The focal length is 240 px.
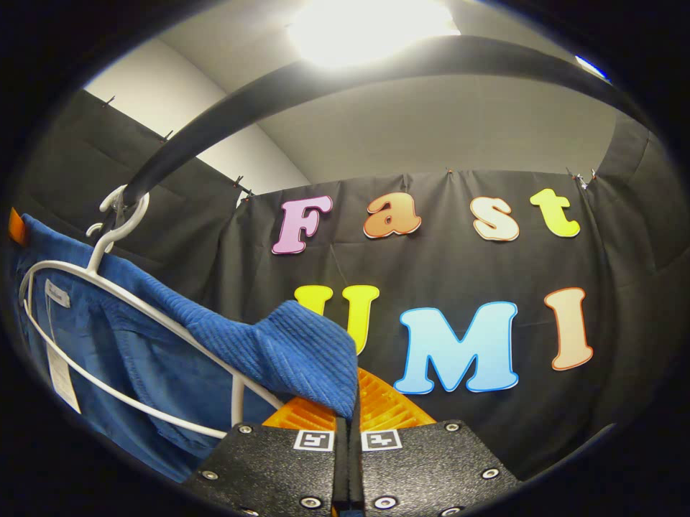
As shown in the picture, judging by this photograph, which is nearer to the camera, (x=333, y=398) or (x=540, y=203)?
(x=333, y=398)

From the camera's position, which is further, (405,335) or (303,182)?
(303,182)

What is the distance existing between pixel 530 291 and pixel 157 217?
1602mm

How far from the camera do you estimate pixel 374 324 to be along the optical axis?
0.662 meters

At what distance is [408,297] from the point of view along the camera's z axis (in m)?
0.675

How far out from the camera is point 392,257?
786 mm

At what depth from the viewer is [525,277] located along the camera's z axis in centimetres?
54.9

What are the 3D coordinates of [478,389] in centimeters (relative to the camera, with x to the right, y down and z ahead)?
(33.3, 37.0, 41.2)

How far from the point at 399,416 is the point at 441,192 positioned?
0.970 meters

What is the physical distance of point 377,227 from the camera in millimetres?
886

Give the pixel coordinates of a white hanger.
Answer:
(153, 312)

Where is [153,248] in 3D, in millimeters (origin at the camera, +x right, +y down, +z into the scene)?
(-988, -69, 876)

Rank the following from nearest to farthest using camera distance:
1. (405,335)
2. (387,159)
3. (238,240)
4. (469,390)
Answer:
1. (469,390)
2. (405,335)
3. (238,240)
4. (387,159)

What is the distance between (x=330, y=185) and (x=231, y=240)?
0.600m

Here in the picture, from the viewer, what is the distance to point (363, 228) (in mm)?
905

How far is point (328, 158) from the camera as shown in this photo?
95.91 inches

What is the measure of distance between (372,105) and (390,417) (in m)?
2.320

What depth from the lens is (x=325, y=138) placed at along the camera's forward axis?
2.168 m
